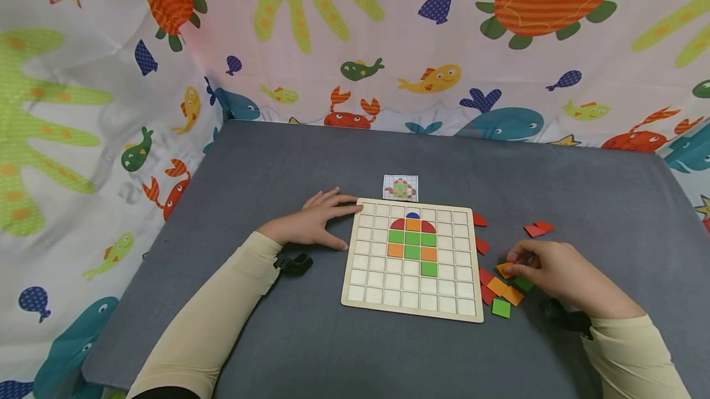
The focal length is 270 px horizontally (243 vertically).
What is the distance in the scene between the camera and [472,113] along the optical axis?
569 mm

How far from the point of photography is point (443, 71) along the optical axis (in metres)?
0.499

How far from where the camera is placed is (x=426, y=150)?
601mm

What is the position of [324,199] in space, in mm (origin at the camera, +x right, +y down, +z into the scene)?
(-56, -1, 518)

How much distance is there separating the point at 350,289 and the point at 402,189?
0.787ft

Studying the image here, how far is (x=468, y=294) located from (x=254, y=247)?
1.135ft

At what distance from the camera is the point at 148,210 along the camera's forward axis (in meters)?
0.478

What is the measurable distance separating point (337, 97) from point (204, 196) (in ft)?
1.204

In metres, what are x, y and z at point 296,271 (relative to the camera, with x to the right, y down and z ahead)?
(-0.094, 0.132, 0.447)

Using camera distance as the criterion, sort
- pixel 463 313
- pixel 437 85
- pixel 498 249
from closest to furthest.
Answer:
1. pixel 463 313
2. pixel 498 249
3. pixel 437 85

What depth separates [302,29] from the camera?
1.524ft

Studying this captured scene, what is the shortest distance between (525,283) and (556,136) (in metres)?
0.375

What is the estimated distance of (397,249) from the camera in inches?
18.83

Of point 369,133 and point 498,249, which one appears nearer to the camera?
point 498,249

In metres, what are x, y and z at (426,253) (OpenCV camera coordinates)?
(0.128, 0.105, 0.471)

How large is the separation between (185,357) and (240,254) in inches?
5.83

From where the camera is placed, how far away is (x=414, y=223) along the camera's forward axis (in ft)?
1.655

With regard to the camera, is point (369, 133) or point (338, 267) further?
point (369, 133)

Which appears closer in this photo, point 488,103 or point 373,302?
point 373,302

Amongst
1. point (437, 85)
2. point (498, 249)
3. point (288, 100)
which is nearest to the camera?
point (498, 249)

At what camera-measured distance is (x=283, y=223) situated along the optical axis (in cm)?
43.9

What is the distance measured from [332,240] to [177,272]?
0.942ft

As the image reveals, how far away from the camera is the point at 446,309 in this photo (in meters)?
0.421
